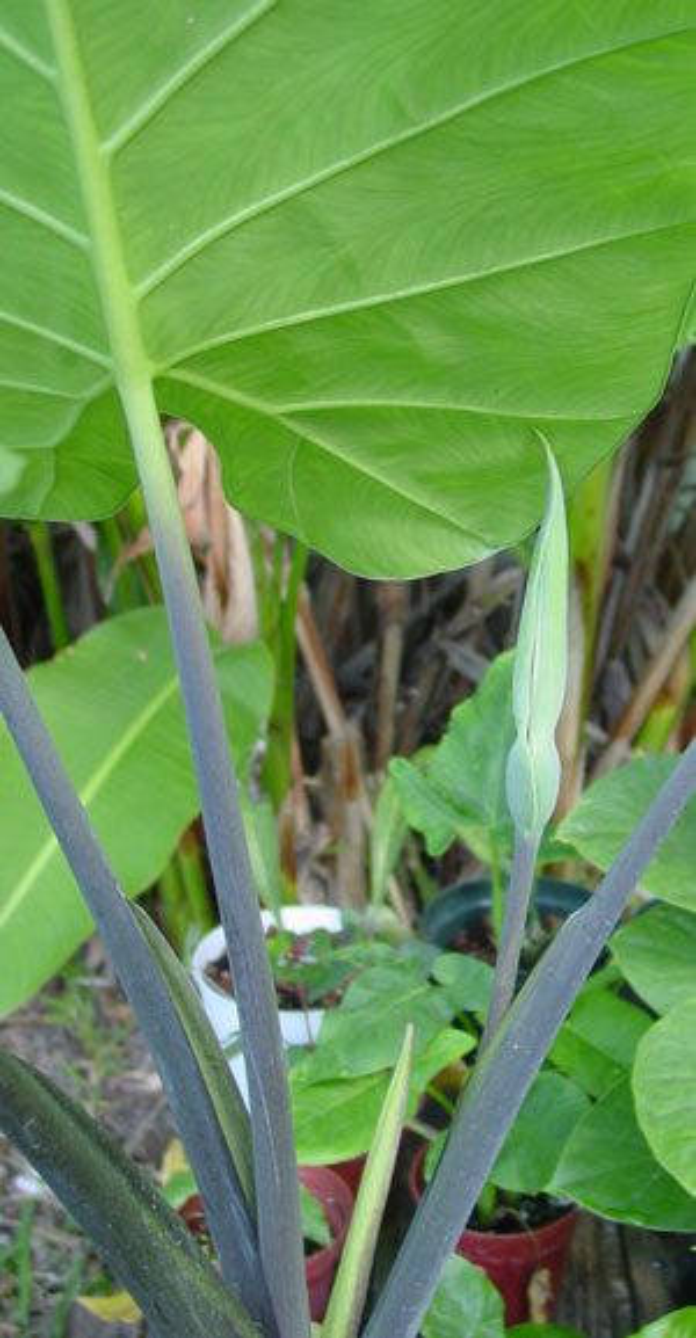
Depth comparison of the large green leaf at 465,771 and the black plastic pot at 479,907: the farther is the black plastic pot.
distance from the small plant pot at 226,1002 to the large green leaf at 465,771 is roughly 0.36 meters
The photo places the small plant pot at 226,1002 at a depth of 1.71 meters.
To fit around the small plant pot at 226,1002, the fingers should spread 0.16 meters.
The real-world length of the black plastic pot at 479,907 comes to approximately 0.18 meters.
